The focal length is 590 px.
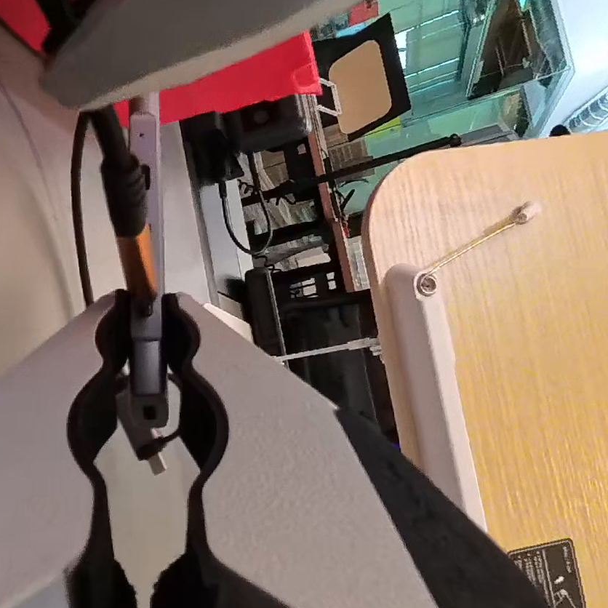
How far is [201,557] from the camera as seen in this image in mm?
68

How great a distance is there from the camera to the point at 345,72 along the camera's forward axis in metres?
2.819

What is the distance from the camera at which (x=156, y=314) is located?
0.123m

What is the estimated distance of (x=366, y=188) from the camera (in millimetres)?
5242

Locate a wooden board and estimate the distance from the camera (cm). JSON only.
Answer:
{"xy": [590, 417], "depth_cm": 37.2}
